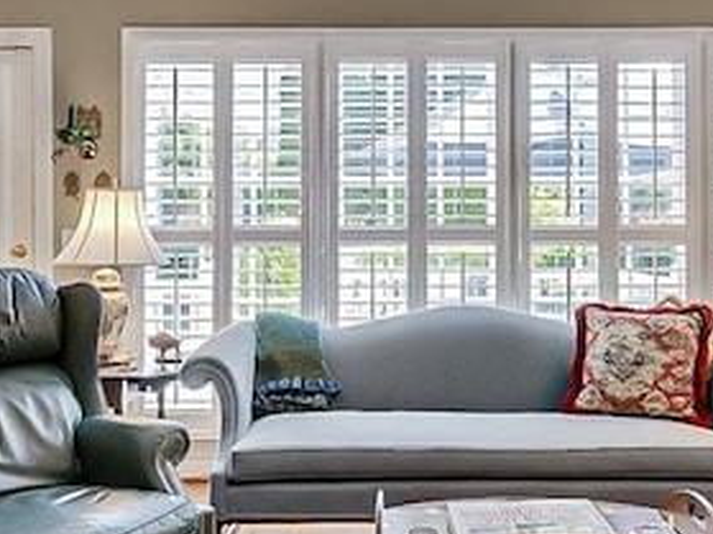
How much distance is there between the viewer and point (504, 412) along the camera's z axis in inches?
138

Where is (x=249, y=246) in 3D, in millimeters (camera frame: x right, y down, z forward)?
(-505, -89, 4343)

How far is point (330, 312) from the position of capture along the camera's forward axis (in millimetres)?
4282

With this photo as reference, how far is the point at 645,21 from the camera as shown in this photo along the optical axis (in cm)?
421

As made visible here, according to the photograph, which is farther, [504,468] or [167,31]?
[167,31]

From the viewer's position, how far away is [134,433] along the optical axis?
2479mm

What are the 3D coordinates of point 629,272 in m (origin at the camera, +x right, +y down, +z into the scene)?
(1.34, 0.03, 4.17)

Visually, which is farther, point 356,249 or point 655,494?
point 356,249

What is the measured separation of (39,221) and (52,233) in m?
0.08

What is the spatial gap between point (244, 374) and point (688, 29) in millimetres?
2668

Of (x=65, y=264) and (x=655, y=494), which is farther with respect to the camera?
(x=65, y=264)

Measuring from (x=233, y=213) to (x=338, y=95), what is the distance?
75cm

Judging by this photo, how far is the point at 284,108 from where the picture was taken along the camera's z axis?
4.34 metres

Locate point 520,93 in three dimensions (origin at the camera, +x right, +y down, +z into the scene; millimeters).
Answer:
(794, -825, 4238)

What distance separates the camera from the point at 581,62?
422 cm

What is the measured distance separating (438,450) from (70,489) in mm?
1151

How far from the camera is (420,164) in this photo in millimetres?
4261

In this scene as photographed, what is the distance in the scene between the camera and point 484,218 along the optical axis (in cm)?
423

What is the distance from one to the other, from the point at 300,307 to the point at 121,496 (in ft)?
6.78

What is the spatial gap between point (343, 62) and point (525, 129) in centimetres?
92

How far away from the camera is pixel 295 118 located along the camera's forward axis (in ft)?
14.2
